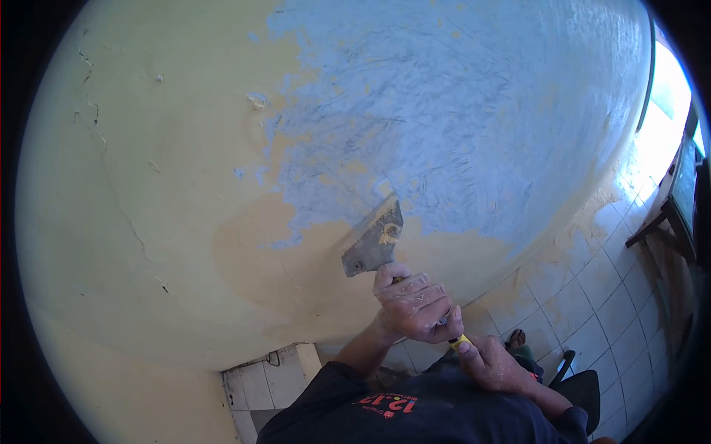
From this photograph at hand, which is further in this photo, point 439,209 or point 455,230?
point 455,230

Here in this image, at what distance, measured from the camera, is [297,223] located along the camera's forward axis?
0.735 feet

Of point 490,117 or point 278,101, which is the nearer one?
point 278,101

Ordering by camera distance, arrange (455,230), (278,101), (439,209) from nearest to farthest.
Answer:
(278,101), (439,209), (455,230)

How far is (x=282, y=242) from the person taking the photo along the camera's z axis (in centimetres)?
23.5

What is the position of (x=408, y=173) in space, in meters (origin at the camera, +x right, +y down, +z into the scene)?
(0.045, -0.043, 0.225)

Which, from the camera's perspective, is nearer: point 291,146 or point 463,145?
point 291,146

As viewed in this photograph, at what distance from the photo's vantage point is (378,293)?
24.3cm

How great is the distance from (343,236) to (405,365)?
5.153ft

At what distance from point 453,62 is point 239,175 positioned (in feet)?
0.65

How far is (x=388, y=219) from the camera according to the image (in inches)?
9.54

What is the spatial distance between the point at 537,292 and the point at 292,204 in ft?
5.05

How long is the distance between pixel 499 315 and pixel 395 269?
4.470 ft

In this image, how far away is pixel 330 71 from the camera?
5.08 inches

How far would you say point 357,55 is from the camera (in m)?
0.12

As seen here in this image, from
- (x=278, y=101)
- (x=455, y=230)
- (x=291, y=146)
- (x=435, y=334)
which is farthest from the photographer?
(x=455, y=230)

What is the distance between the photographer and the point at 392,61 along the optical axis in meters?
0.13

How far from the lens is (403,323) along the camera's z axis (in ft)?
0.71

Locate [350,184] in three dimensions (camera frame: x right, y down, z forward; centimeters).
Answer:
(-1.3, -3.0, 21.0)

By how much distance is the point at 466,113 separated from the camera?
190mm

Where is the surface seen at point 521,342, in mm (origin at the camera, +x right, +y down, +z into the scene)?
(945, 754, 961)

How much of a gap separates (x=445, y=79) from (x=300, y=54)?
11.8cm

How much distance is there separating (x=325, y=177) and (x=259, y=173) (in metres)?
0.06
